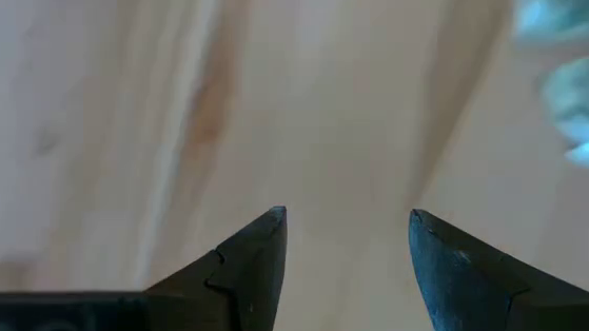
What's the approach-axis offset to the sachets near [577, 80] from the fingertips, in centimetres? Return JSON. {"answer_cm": 6.8}
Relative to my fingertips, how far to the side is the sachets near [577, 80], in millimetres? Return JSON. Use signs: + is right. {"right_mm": 111}
